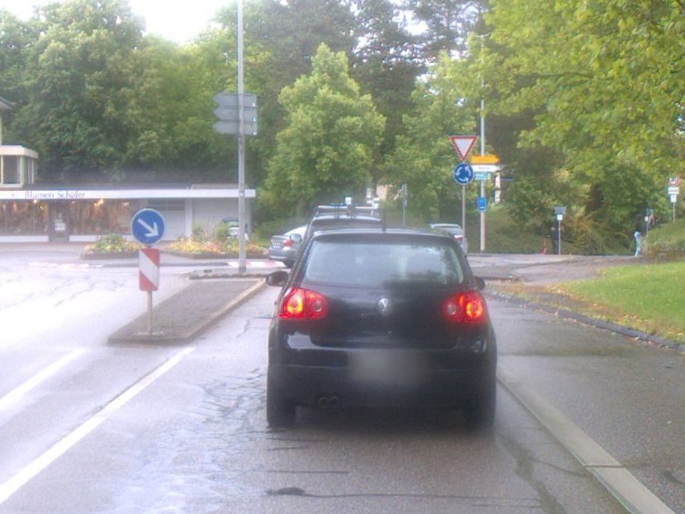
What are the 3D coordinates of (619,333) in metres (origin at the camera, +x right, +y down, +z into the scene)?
(4.03, 1.05, 19.06)

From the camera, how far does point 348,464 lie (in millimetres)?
8500

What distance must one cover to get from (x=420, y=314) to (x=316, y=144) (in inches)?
2503

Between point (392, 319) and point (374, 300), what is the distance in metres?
0.19

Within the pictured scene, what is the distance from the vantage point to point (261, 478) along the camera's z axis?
25.6 feet

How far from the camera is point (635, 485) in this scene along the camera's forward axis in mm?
7848

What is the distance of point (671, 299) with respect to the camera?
21217mm

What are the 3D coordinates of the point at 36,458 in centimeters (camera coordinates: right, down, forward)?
(-198, 123, 849)

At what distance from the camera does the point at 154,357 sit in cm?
1434

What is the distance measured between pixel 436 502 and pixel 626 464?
66.2 inches

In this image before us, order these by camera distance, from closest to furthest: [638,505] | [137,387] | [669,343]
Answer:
[638,505]
[137,387]
[669,343]

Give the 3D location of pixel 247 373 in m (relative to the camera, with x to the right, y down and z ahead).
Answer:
(-0.94, 1.11, 13.10)

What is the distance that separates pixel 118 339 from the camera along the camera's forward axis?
52.1 feet

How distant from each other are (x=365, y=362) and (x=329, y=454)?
78cm

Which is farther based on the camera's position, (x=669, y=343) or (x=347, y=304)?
(x=669, y=343)

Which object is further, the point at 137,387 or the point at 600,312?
the point at 600,312

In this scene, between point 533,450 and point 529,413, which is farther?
point 529,413

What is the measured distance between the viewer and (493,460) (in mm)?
8710

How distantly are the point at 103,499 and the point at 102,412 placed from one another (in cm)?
327

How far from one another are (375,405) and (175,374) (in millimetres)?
4327

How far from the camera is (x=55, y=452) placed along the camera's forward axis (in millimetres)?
8654

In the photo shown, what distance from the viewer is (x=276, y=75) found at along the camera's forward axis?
79.0 m

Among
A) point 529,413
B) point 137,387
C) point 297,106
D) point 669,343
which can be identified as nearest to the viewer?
point 529,413
